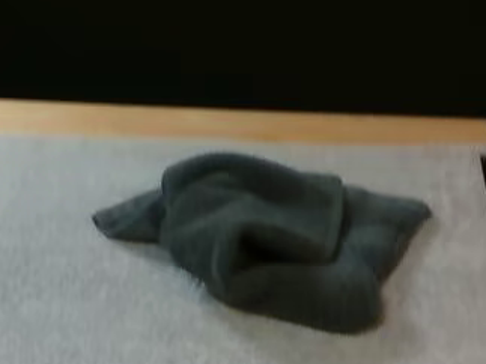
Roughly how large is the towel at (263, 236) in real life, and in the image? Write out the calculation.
Physical size ≈ 21.1 cm
Edge pixels: (123, 202), (393, 269)
Size in pixels = √((393 - 123)² + (269 - 202)²) = 278 px
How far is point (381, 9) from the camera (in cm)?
108.0
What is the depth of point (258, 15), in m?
1.10
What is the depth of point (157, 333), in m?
0.61
